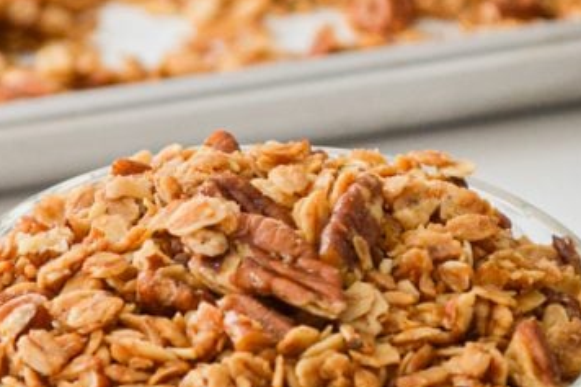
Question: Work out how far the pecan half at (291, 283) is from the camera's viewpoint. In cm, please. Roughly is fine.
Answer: about 50 centimetres

